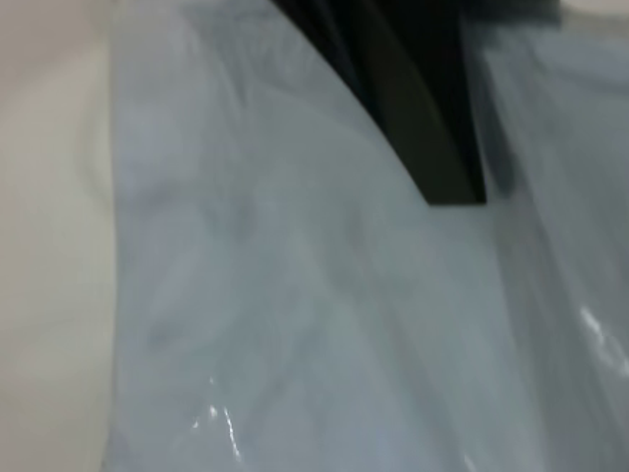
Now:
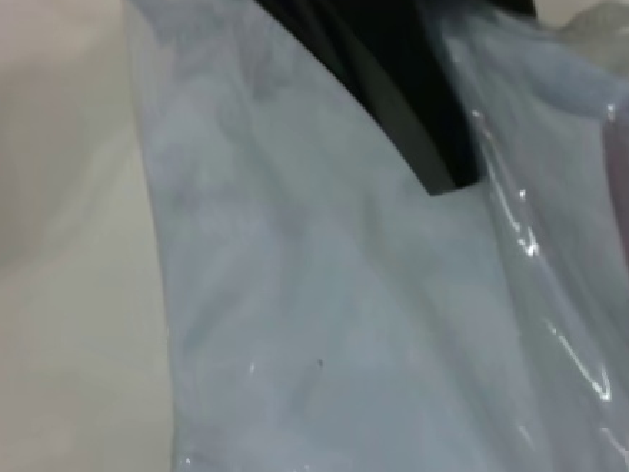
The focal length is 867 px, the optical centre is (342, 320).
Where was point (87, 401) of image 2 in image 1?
out of view
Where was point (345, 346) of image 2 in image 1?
[256, 375]
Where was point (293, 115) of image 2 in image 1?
[213, 137]
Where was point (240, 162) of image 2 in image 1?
[154, 178]
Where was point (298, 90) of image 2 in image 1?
[219, 113]
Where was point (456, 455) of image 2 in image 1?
out of view
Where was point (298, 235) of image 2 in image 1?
[212, 259]
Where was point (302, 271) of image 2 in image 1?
[214, 295]
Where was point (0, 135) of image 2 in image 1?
out of view
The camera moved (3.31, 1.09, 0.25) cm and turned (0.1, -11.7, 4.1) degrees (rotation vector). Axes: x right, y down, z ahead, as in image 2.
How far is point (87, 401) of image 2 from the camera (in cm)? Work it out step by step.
In image 1: out of view, so can't triangulate
Estimated depth ~ 35.4 cm
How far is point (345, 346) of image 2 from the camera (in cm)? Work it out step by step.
In image 1: (256, 375)
Lens distortion: small
With the camera's turn undone = (256, 375) rotated by (-0.1, 11.7, -4.1) degrees = (438, 376)
Disparity in x = 438 - 345 = 93 px
Pixels from centre = 438 - 342 = 96 px
Depth = (focal length * move right - pixels from centre * move ahead) / disparity = (867 * 3.31 - 96 * 0.25) / 93 = (2869.77 - 24) / 93 = 2845.77 / 93 = 30.6 cm
